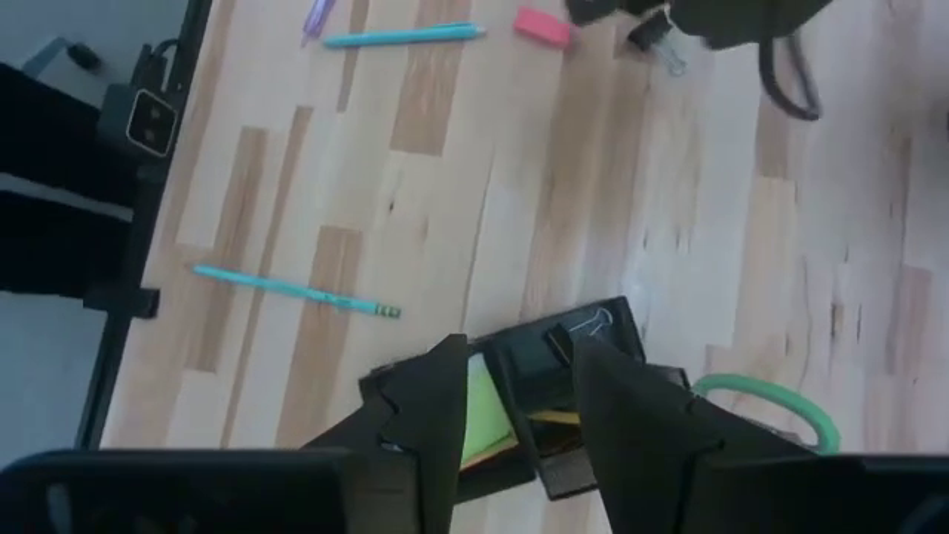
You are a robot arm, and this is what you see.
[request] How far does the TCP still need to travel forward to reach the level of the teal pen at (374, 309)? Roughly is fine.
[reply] About 26 cm, forward only.
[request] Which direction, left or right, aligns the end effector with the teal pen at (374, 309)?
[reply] That's left.
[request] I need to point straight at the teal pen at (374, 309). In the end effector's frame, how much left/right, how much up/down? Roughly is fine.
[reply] Move the gripper 9 cm left and 11 cm down.
